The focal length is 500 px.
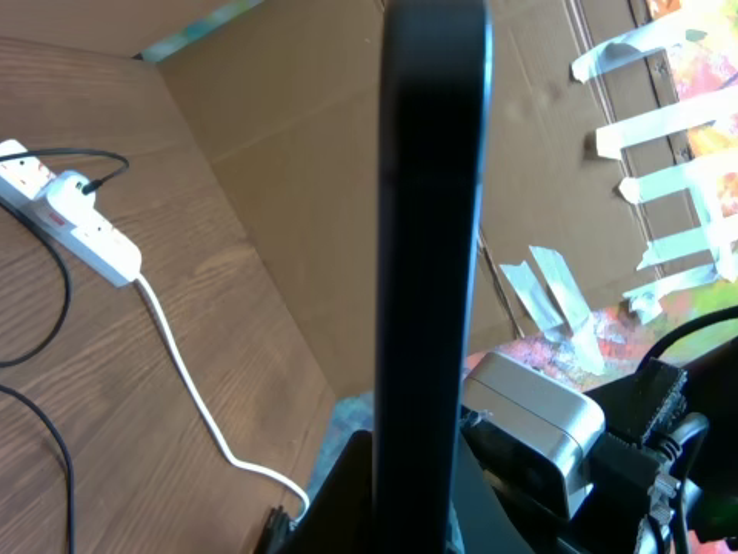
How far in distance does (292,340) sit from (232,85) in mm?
523

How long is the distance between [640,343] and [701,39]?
59.9cm

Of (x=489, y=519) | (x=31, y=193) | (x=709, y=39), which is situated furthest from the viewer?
(x=709, y=39)

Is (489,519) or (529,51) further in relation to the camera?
(529,51)

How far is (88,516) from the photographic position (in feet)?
1.644

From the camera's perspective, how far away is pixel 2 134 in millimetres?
584

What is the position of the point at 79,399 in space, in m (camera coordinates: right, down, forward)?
(-0.310, 0.131, 0.542)

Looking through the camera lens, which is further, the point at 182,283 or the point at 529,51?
the point at 529,51

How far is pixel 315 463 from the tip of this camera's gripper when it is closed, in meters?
0.934

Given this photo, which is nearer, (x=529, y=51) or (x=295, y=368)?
(x=529, y=51)

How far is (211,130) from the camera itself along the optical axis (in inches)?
39.56

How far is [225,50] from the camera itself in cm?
95.2

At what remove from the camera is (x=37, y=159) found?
1.912 ft

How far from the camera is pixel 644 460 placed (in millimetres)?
139

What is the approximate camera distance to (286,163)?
101.0 cm

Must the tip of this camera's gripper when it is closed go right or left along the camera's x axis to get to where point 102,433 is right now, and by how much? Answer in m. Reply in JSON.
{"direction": "left", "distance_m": 0.293}

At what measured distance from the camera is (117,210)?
0.716 metres

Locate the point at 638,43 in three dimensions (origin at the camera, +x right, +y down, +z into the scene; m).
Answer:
(0.480, -0.414, 0.865)

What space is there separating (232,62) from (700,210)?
948 millimetres

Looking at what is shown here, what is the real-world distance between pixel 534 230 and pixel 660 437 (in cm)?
88.9

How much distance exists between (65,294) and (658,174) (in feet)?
3.258

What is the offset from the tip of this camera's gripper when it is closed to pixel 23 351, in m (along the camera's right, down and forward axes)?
(-0.347, 0.041, 0.412)

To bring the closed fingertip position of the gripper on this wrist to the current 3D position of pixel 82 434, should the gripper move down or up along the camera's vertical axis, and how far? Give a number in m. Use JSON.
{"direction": "down", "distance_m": 0.131}

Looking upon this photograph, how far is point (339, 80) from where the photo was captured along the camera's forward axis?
948mm

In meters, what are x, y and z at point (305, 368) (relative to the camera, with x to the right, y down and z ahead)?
(-0.134, 0.194, 1.068)

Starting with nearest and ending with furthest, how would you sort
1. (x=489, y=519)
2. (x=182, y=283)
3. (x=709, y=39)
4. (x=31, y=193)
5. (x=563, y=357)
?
1. (x=489, y=519)
2. (x=31, y=193)
3. (x=182, y=283)
4. (x=709, y=39)
5. (x=563, y=357)

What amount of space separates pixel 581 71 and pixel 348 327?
0.685 metres
